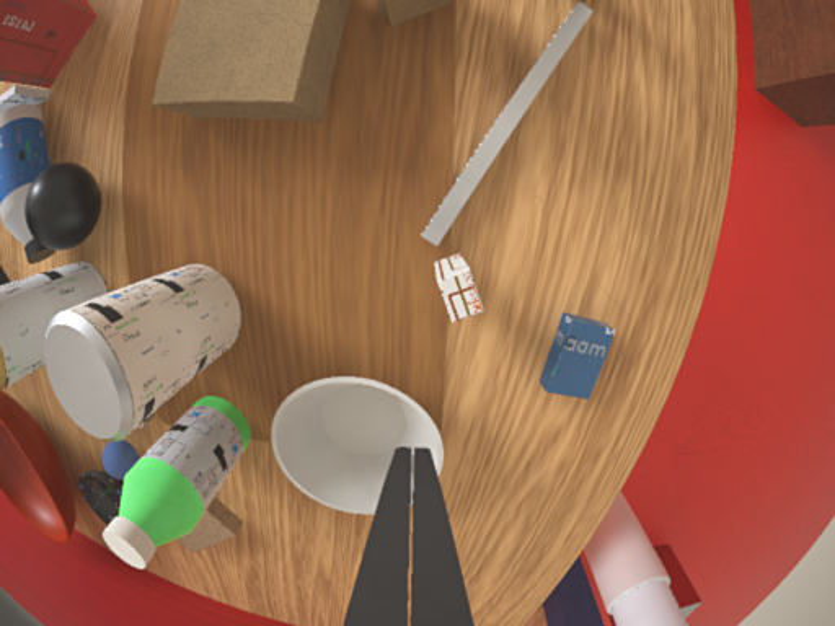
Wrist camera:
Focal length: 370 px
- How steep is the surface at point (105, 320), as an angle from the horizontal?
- 90°
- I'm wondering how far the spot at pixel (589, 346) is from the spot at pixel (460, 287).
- 10.7 centimeters
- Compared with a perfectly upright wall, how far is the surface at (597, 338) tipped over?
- 90°
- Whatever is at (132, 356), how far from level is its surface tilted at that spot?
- 90°
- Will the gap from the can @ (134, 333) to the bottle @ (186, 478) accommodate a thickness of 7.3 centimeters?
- No
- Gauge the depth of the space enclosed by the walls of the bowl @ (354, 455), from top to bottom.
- 3.7 centimeters
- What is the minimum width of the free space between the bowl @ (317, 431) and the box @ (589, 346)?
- 7.6 centimeters
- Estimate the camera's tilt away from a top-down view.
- 17°
